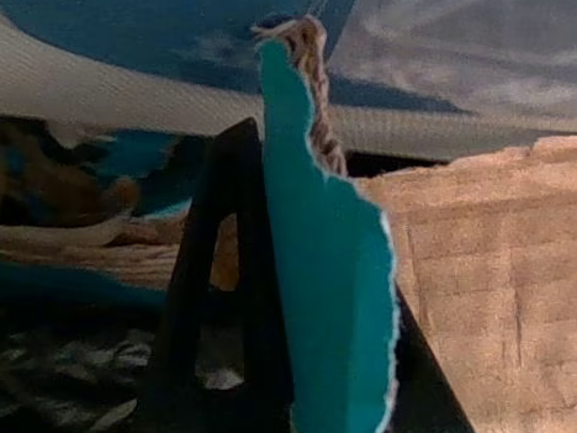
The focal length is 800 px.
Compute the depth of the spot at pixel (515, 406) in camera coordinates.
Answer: 10.5 centimeters.
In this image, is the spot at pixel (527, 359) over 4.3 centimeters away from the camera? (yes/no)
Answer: Yes.
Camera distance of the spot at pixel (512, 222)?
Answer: 11.8 centimeters.
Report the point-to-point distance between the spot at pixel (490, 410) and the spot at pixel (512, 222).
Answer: 2.8 centimeters.
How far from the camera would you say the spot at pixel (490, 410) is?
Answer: 10.5 centimeters.
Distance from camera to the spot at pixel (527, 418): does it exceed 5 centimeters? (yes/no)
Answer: Yes.
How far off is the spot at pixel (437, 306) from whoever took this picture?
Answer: 11.0 centimeters.
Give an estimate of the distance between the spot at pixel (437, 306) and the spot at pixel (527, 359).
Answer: 1.3 centimeters.
